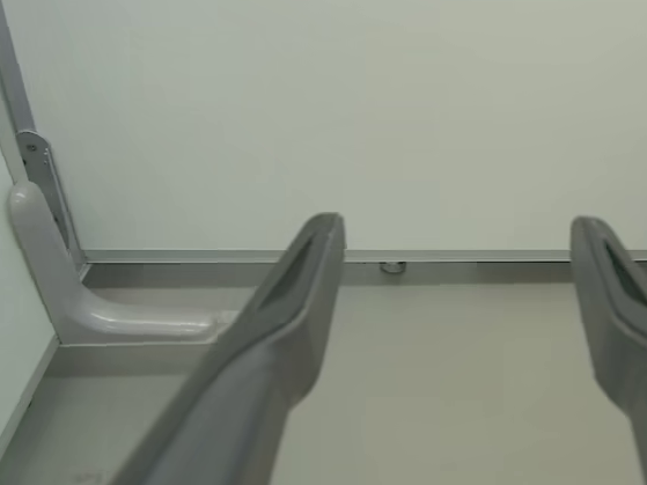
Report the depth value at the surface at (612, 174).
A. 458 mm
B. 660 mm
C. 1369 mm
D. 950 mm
B. 660 mm
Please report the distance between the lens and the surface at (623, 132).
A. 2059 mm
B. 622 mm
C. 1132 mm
B. 622 mm
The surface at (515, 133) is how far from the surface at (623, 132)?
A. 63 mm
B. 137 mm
B. 137 mm
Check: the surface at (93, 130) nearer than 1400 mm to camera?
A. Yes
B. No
A. Yes
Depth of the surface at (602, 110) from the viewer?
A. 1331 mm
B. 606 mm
B. 606 mm
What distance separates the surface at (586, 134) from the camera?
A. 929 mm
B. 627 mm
B. 627 mm
